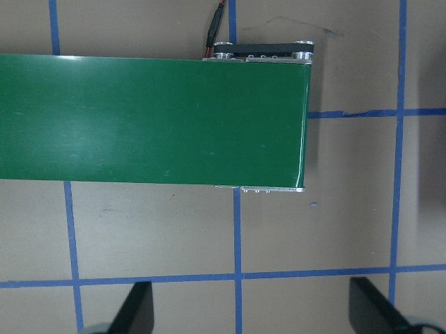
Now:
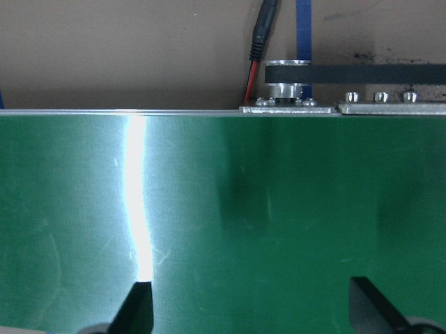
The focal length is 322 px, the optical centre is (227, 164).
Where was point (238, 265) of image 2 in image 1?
[201, 136]
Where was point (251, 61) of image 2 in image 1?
[207, 47]
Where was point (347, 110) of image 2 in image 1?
[248, 60]
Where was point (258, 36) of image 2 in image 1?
[210, 34]
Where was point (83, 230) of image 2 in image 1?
[120, 120]
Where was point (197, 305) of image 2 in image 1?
[179, 160]
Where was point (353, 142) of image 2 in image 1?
[251, 75]
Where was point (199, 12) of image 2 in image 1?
[180, 21]
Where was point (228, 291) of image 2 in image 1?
[195, 151]
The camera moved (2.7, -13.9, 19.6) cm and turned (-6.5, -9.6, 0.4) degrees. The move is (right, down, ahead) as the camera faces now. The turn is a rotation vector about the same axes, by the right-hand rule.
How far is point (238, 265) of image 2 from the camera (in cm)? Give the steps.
Same point in image 1: (201, 136)
Lens distortion: small
Corrected for the turn = (201, 136) rotated by (6.5, 9.6, -0.4) degrees = (255, 99)
Shift in y = 99 − 265 = -166 px
Pixels from centre = 99 − 164 = -65 px
Depth = (focal length × move down − pixels from centre × move ahead) ÷ shift = (322 × (-13.9) − (-65) × 19.6) ÷ (-166) = (-4475.8 − (-1274)) ÷ (-166) = -3201.8 ÷ (-166) = 19.3 cm
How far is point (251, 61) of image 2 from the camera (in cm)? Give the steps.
Same point in image 1: (207, 47)
Lens distortion: small
Corrected for the turn = (207, 47) rotated by (6.5, 9.6, -0.4) degrees = (261, 3)
Shift in y = 3 − 61 = -58 px
Pixels from centre = 3 − 164 = -161 px
Depth = (focal length × move down − pixels from centre × move ahead) ÷ shift = (322 × (-13.9) − (-161) × 19.6) ÷ (-58) = (-4475.8 − (-3155.6)) ÷ (-58) = -1320.2 ÷ (-58) = 22.8 cm
